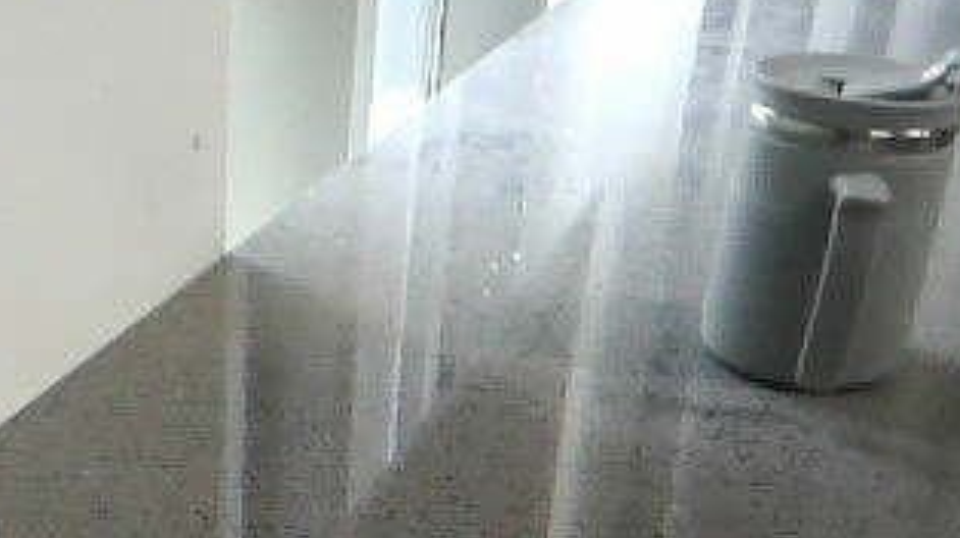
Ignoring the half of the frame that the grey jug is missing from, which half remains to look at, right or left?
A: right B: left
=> A: right
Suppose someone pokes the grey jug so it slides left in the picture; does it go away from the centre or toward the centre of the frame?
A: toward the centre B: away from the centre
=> A: toward the centre
